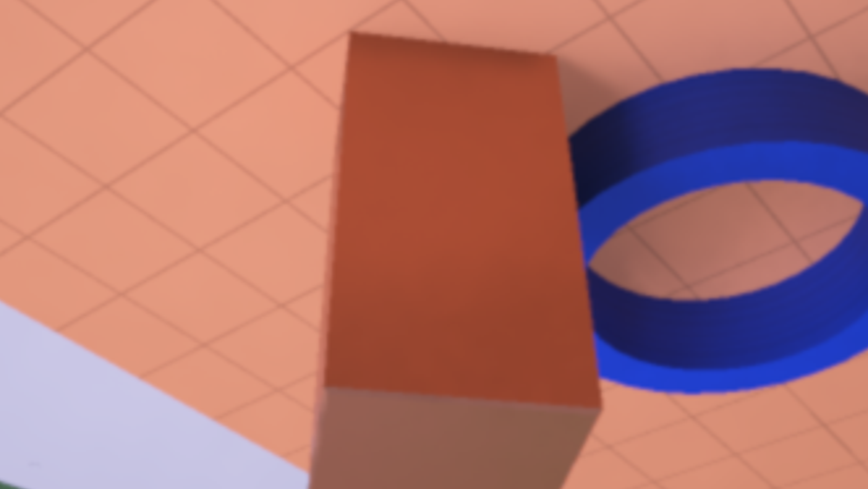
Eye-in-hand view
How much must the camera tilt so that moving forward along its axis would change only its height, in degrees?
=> 50°.
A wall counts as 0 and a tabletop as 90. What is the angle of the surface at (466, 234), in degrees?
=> 0°.
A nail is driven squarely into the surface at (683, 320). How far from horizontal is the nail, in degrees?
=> 0°.
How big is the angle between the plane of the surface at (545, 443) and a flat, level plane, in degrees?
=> 0°.
